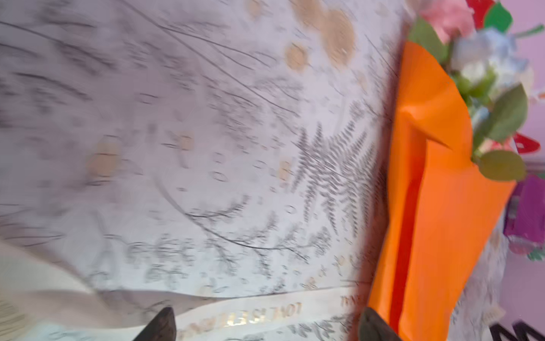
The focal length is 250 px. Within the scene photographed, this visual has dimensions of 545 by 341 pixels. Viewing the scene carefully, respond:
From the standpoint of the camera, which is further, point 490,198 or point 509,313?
point 509,313

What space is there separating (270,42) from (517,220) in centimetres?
69.9

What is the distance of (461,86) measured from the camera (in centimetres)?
26.7

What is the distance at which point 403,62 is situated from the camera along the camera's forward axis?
26.7 cm

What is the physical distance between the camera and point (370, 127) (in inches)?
10.19

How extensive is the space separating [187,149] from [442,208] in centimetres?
26.8

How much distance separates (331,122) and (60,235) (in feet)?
0.643

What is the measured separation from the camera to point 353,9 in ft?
0.767

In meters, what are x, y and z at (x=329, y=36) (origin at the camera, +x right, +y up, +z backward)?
(0.048, 0.105, -0.216)

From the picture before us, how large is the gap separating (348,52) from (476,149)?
19.7 centimetres

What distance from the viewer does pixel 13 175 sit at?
106 mm

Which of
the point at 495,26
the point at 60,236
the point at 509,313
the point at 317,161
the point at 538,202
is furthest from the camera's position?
the point at 509,313

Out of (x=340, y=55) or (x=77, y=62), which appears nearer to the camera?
(x=77, y=62)

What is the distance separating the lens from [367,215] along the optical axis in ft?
0.867

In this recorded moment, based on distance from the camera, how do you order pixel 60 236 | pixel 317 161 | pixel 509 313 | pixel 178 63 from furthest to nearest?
1. pixel 509 313
2. pixel 317 161
3. pixel 178 63
4. pixel 60 236

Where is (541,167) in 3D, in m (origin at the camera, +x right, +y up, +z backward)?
(0.719, 0.009, -0.690)

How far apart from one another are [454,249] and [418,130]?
17.3cm

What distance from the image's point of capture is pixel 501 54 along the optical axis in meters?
0.245

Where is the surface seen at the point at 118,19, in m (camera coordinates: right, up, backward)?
(-0.077, 0.070, -0.126)

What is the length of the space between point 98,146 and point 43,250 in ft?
0.164

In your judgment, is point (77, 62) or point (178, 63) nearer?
point (77, 62)

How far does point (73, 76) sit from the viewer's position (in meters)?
0.117

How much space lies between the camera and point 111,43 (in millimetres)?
125
